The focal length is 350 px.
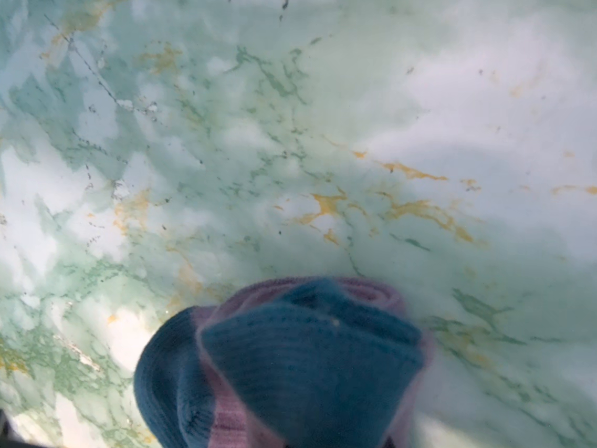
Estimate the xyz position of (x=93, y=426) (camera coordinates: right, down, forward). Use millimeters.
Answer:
(-122, 115, 219)

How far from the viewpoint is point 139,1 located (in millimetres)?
152

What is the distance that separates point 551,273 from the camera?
85 mm

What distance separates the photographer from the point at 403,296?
106 mm

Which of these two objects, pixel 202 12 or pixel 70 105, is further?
pixel 70 105

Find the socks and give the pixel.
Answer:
(310, 372)

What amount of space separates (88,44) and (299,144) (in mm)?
117

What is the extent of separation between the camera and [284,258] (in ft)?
0.42

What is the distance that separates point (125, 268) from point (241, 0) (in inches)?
4.90

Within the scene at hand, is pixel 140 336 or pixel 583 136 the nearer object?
pixel 583 136

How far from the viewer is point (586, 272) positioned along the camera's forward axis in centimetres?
8.1

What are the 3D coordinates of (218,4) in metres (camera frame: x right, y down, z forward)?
(-0.027, -0.071, 0.131)

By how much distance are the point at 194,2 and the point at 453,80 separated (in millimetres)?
98

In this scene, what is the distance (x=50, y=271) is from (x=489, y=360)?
0.23m

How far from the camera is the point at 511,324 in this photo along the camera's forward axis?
0.09 metres

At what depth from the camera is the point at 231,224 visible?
0.460 ft

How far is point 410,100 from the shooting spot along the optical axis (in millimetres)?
99

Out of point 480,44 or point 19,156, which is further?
point 19,156
